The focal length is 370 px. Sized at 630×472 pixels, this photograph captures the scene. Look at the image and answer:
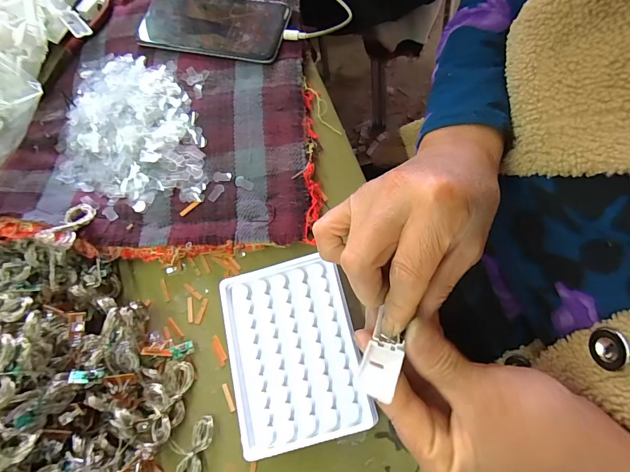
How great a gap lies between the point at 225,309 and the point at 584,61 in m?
0.30

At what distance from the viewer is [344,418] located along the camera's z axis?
0.27 meters

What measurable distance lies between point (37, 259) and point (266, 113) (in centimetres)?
23.0

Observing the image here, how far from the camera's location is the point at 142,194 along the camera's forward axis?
1.145 ft

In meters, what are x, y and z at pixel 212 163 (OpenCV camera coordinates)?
(-0.096, -0.069, 0.348)

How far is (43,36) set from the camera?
39.0 cm

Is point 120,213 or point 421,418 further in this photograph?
point 120,213

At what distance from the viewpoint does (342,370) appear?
0.918ft

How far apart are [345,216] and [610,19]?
0.18 metres

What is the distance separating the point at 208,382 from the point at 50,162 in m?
0.26

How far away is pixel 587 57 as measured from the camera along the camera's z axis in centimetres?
19.5

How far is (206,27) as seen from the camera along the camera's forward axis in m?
0.38

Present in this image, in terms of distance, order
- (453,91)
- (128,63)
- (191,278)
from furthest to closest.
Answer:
(128,63) → (191,278) → (453,91)

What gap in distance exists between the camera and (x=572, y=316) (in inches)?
10.20

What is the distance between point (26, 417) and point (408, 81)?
1260 mm

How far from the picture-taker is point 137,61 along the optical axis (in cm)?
38.9

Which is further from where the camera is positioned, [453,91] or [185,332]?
[185,332]

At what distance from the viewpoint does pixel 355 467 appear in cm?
28.1

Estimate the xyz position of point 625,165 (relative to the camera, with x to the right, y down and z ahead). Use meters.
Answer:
(0.162, -0.037, 0.182)

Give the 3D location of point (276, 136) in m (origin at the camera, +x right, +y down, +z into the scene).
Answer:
(-0.036, -0.095, 0.345)

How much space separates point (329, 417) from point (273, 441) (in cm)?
4.3

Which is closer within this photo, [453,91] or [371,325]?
[371,325]

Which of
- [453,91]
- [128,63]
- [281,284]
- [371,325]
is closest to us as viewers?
[371,325]
